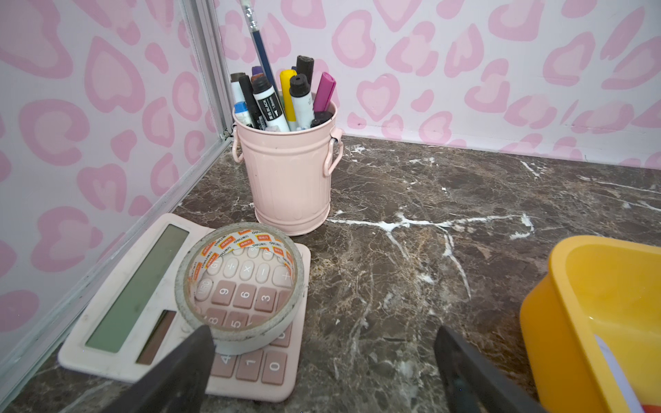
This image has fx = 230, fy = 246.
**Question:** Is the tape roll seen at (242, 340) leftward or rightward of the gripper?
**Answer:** left

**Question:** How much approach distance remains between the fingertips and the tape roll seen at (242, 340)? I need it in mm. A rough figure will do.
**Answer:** 30

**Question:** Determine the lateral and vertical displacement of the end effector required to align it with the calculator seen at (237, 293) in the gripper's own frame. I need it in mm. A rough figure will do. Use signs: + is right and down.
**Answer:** -69, 55

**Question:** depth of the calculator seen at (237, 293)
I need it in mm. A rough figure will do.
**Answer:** 186

